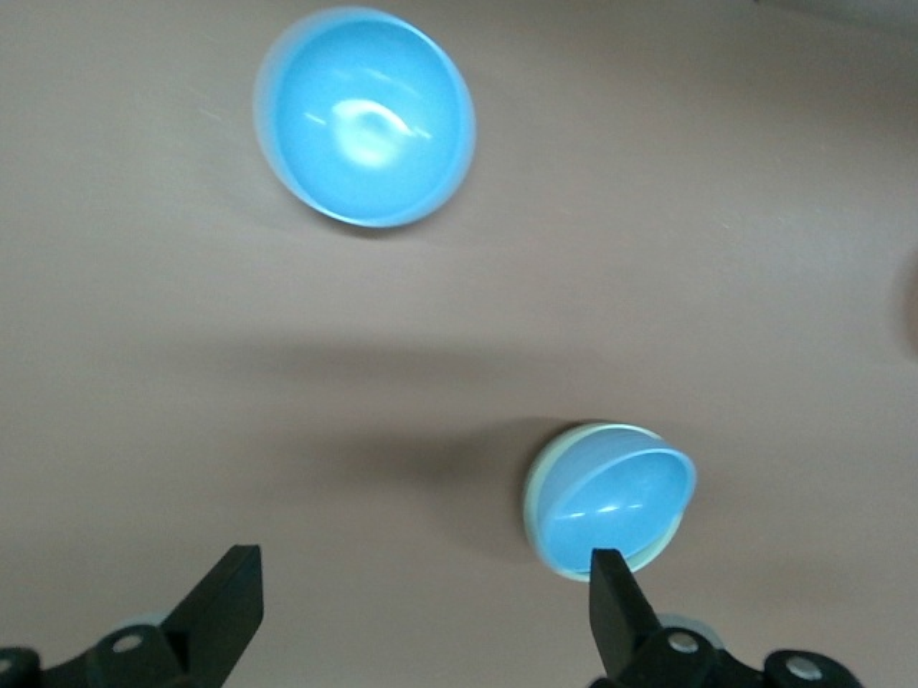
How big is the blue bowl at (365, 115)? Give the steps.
Actual size ~ 16.2 cm
Edge pixels: (282, 36), (446, 200)
Size in pixels = sqrt((446 - 282)**2 + (200 - 36)**2) = 232 px
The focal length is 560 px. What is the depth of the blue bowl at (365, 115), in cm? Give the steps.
Depth = focal length * actual size / size in pixels = 560 * 16.2 / 232 = 39.1 cm
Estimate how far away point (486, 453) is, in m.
0.472
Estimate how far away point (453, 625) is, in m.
0.495
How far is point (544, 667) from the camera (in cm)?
52.3
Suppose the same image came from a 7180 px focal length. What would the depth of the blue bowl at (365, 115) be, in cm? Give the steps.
Depth = focal length * actual size / size in pixels = 7180 * 16.2 / 232 = 501.4 cm
